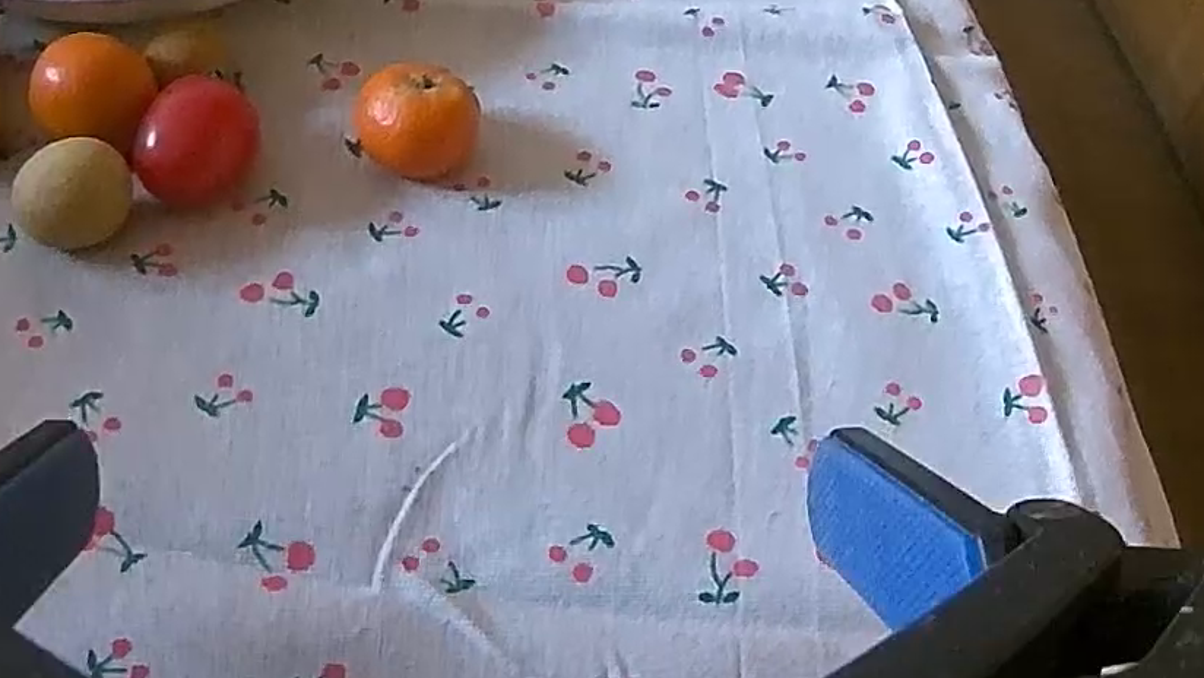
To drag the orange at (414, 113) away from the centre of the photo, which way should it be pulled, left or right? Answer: Left
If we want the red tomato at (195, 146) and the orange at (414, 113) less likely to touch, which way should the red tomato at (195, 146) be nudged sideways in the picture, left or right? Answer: Left
